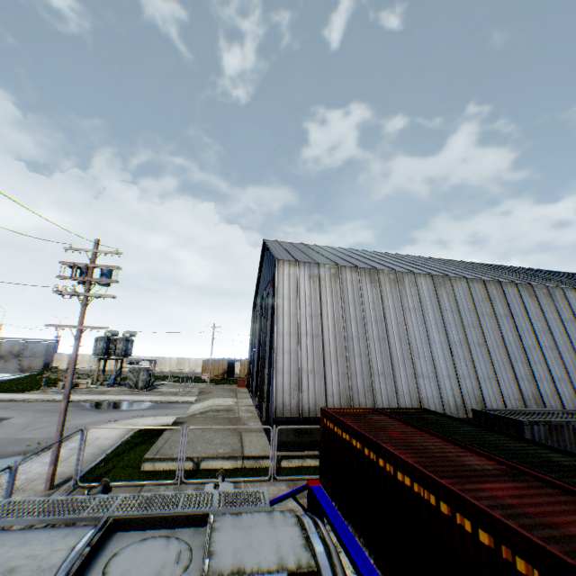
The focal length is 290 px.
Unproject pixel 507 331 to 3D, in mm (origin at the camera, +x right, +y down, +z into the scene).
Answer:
(15480, 3083, 20344)

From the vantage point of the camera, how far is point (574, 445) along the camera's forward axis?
39.9ft

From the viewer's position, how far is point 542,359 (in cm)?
1991

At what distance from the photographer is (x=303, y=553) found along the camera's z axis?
137 inches

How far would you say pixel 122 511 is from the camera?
4188 mm

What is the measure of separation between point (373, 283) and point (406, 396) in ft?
24.1

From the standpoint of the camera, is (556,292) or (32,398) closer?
(556,292)

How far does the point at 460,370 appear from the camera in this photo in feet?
60.1

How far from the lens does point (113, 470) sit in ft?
41.2

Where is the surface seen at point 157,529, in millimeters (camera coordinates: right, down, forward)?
(-1849, 3435, 4094)

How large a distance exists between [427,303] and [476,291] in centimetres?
455

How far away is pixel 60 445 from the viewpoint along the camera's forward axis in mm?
11070

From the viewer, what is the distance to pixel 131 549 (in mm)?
3627

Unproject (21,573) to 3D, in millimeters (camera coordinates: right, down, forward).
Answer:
(-2798, 2996, 3020)

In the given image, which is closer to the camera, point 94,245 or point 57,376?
point 94,245

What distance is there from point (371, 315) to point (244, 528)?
16128 millimetres

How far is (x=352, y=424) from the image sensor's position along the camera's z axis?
1042cm

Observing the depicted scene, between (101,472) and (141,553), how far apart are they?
11.6 metres

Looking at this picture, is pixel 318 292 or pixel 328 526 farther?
pixel 318 292

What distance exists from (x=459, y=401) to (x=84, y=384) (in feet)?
134

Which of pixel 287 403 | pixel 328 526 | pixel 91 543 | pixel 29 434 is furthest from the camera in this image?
pixel 29 434

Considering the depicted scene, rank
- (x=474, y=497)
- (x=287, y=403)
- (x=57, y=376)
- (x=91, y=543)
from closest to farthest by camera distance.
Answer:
(x=91, y=543)
(x=474, y=497)
(x=287, y=403)
(x=57, y=376)

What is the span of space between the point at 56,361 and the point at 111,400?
35.8 meters
